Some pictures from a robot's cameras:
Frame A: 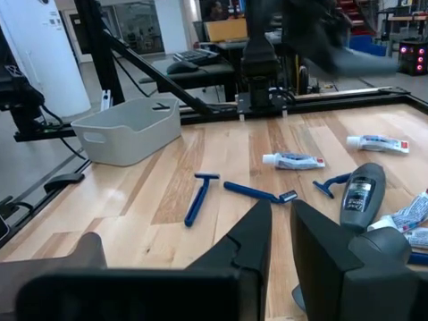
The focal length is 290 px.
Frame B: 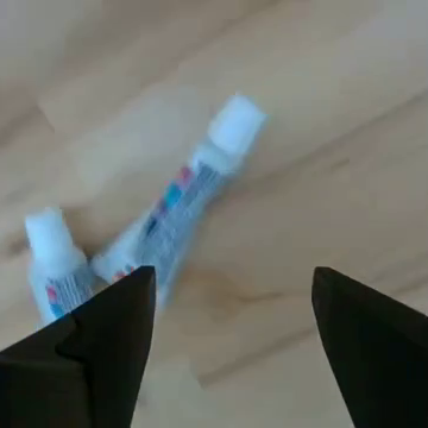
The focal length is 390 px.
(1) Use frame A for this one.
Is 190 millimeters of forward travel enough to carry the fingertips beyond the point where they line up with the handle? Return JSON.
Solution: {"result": false}
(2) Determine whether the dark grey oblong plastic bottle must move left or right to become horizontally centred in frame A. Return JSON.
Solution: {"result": "left"}
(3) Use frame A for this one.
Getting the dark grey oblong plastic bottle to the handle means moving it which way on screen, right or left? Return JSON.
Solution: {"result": "left"}
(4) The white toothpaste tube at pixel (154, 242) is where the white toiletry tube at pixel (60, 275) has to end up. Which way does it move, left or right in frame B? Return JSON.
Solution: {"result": "right"}
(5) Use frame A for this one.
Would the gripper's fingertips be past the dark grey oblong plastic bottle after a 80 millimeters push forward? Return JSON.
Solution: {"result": false}
